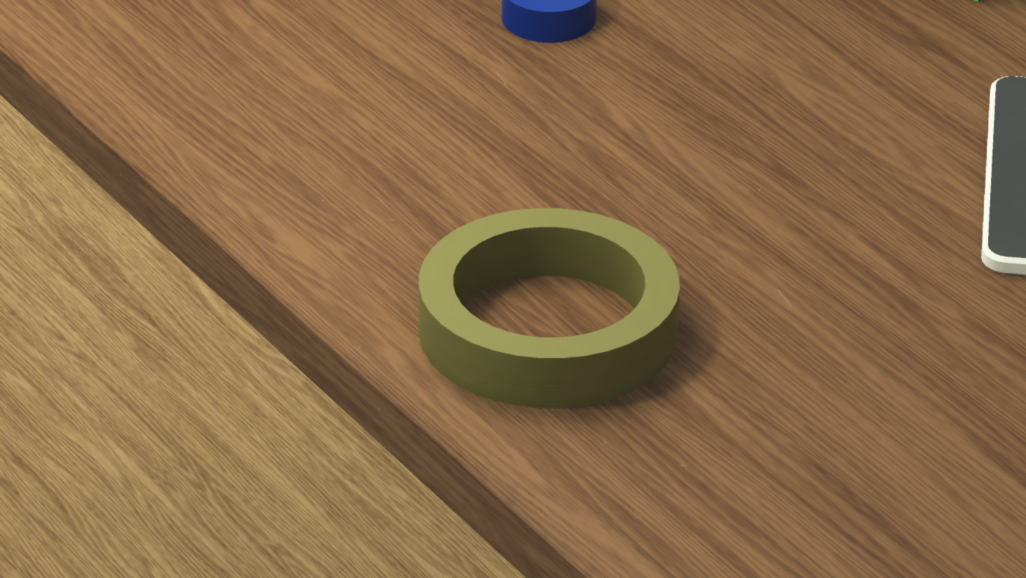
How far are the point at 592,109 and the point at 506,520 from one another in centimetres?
27.6

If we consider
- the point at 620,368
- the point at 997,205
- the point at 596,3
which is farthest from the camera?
the point at 596,3

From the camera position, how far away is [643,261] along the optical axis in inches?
60.61

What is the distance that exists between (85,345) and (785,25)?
1459 mm

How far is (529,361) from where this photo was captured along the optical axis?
148.7cm

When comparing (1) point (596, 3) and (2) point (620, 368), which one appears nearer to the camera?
(2) point (620, 368)

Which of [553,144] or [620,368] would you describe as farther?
[553,144]

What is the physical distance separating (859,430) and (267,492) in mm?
1504

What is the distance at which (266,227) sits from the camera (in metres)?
1.599

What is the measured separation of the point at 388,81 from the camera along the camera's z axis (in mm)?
1693

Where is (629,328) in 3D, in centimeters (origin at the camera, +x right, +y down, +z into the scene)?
(4.5, 1.5, 150.2)

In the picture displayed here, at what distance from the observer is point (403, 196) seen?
161.9 cm

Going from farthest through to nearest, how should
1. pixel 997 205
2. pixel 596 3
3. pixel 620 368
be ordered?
1. pixel 596 3
2. pixel 997 205
3. pixel 620 368

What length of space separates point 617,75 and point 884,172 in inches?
5.28

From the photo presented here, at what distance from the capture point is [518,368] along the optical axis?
1.490 meters

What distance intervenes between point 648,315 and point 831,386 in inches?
3.03

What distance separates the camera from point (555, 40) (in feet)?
5.641

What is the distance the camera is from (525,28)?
5.638ft

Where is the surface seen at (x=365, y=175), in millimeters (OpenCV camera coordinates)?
(-62, -48, 1631)

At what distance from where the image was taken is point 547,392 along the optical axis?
149.5 centimetres

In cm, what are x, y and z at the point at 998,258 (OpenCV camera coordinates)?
(19.7, -1.2, 157.3)

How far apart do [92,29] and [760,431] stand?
15.97 inches
